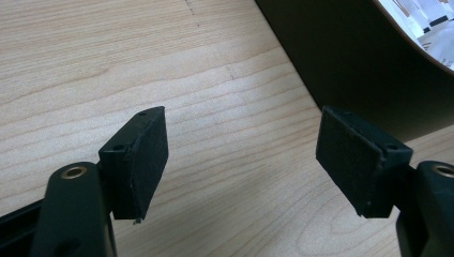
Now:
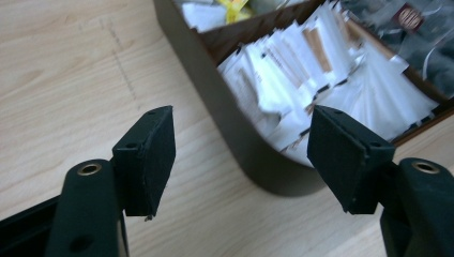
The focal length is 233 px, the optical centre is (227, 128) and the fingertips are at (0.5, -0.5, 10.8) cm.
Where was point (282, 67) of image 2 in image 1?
out of view
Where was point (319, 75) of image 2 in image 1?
[433, 7]
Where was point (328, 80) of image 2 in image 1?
[444, 13]
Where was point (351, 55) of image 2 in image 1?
out of view
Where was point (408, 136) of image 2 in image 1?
out of view
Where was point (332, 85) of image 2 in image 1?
[449, 18]
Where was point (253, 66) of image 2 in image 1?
out of view
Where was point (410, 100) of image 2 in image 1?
out of view
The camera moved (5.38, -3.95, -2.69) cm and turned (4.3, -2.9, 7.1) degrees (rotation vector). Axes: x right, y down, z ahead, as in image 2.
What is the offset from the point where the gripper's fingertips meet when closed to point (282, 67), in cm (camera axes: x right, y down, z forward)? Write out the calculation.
Match in image 1: out of view, so can't triangulate
Estimated depth ≈ 16.9 cm
Right of the camera = (x - centre x) · depth / focal length = (282 - 227) · 16.9 / 233 = 4.0 cm
Down from the camera = (y - centre y) · depth / focal length = (67 - 128) · 16.9 / 233 = -4.4 cm
Offset = (right, down, depth) - fingertips = (4.0, -4.4, 16.9) - (0.5, -0.5, 10.8) = (3.5, -3.9, 6.1) cm
Between the fingers? no
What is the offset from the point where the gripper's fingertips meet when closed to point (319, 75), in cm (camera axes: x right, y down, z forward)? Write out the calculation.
Match in image 1: (433, 7)
Lens distortion: small
Without the rotation = (433, 7) rotated by (-4.3, 2.9, -7.1) degrees = (430, -1)
Disparity in x = 430 - 319 = 111 px
Pixels from centre = 430 - 227 = 203 px
Depth = (focal length · move right - pixels from centre · move ahead) / disparity = (233 · 5.38 - 203 · (-2.69)) / 111 = (1253.54 - (-546.07)) / 111 = 1799.61 / 111 = 16.2 cm
Right of the camera = (x - centre x) · depth / focal length = (319 - 227) · 16.2 / 233 = 6.4 cm
Down from the camera = (y - centre y) · depth / focal length = (75 - 128) · 16.2 / 233 = -3.7 cm
Offset = (right, down, depth) - fingertips = (6.4, -3.7, 16.2) - (0.5, -0.5, 10.8) = (5.9, -3.2, 5.4) cm
Between the fingers? no
